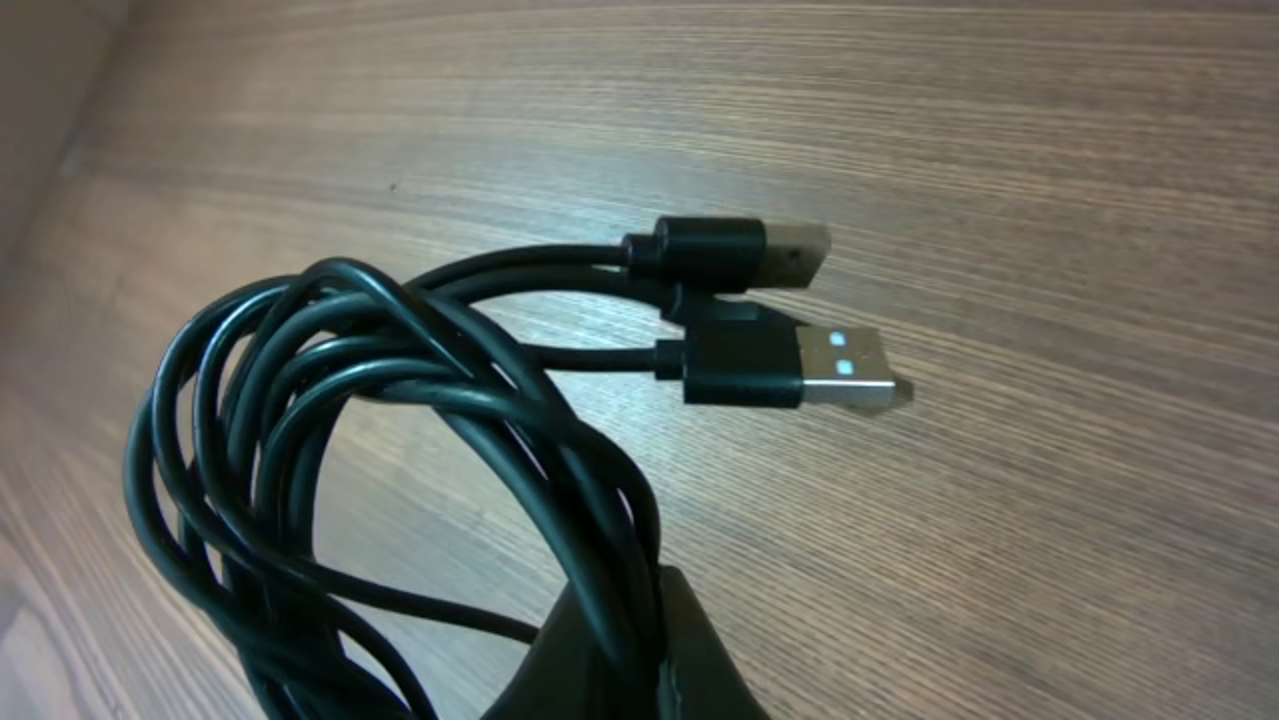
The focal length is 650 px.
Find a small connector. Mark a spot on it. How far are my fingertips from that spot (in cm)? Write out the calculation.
Where the fingertips would meet: pixel (631, 596), depth ≈ 9.5 cm
Small connector: pixel (704, 253), depth ≈ 10.0 cm
Ahead = object depth - fingertip depth = 10.0 - 9.5 = 0.5 cm
Right of the fingertips ≈ 1.1 cm
Down from the fingertips ≈ -5.1 cm
Straight-line distance = sqrt(ahead^2 + right^2 + down^2) = sqrt(0.5^2 + 1.1^2 + (-5.1)^2) = 5.2 cm
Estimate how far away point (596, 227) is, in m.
0.321
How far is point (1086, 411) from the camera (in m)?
0.208
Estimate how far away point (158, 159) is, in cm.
57.9
